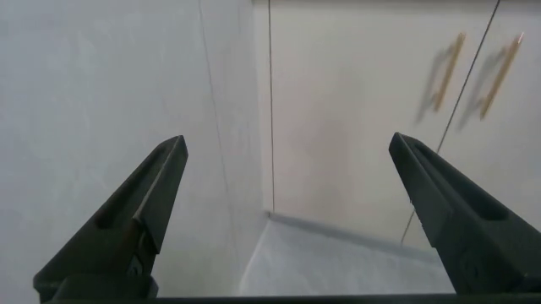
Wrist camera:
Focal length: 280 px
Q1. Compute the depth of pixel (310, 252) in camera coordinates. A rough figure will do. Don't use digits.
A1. ninety-seven centimetres

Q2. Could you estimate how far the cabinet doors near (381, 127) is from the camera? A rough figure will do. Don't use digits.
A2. sixty-five centimetres

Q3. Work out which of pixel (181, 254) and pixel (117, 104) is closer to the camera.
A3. pixel (117, 104)

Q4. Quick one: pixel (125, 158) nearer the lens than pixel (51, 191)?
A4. no

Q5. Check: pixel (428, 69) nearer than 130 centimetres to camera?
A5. yes

